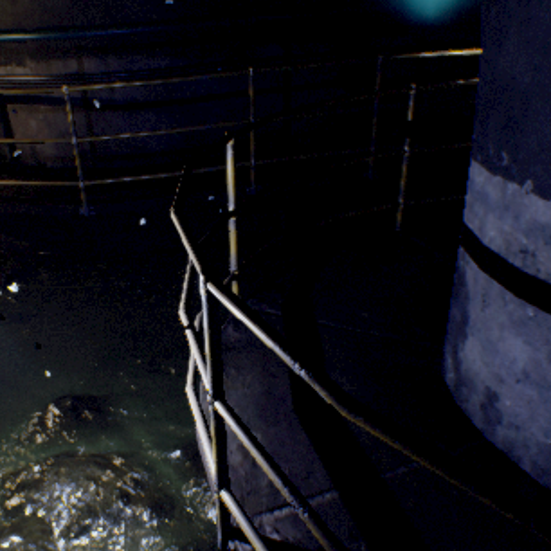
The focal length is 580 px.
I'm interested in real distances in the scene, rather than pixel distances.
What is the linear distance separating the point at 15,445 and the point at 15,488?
0.52 meters

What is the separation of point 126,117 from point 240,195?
6.01 feet

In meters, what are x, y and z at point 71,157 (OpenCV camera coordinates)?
(-2.69, -1.53, 7.19)

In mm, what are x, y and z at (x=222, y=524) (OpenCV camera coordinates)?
(-240, 1058, 2426)

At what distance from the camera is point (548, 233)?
244cm

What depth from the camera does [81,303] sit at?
241 inches

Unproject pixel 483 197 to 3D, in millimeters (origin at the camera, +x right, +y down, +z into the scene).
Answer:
(918, -355, 2798)

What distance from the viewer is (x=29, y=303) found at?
590 centimetres

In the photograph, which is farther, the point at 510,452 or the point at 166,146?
the point at 166,146

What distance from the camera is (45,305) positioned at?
6.07 meters

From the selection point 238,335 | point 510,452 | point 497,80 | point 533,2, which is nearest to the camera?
point 533,2

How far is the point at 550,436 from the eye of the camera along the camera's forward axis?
268 centimetres

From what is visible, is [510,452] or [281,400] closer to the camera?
[510,452]

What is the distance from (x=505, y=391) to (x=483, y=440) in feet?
1.08

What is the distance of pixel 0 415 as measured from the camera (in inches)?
177

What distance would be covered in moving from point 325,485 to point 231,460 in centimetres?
46

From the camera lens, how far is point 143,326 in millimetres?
5711

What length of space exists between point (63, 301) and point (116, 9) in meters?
3.36

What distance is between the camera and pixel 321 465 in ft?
9.29

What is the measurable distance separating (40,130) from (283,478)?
6.60 meters

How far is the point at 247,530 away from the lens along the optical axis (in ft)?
7.10

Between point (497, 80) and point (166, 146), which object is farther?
point (166, 146)

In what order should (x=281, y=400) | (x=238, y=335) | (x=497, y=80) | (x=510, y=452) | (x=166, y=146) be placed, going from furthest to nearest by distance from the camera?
(x=166, y=146), (x=238, y=335), (x=281, y=400), (x=510, y=452), (x=497, y=80)
